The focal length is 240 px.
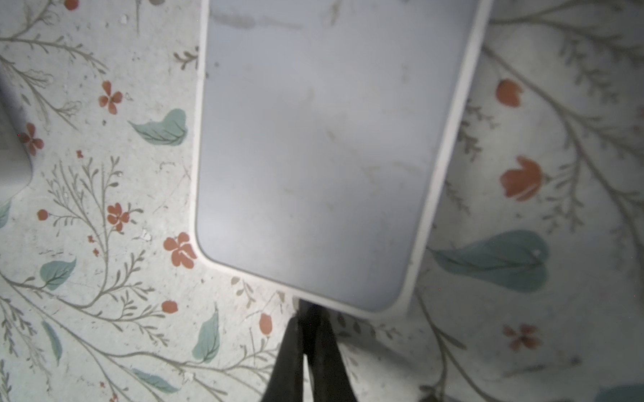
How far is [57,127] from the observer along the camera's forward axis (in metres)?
0.106

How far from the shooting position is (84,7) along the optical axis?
3.61 inches

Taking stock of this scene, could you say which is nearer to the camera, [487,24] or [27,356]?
[487,24]

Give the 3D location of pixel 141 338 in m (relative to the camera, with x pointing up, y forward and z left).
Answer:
(-0.066, 0.121, 0.092)

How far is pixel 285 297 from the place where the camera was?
10.0 centimetres

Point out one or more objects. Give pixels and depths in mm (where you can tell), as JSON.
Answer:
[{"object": "small dark plug", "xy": [307, 308]}, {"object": "table", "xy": [89, 273], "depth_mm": 120}, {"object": "white switch", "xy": [314, 132]}]

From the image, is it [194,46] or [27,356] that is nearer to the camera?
[194,46]

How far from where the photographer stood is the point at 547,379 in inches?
3.42

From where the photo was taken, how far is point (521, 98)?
72 mm

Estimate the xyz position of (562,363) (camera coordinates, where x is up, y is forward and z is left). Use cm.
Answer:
(-4.9, 8.5, -7.8)

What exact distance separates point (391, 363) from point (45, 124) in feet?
0.602

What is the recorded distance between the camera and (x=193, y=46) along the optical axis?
0.087 m

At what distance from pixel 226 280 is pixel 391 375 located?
0.248 ft

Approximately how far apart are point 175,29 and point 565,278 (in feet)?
0.507

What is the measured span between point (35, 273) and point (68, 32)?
122 millimetres

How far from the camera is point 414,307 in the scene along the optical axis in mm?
91

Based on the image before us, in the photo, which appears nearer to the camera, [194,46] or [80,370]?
[194,46]

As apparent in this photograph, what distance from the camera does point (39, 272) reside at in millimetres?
128
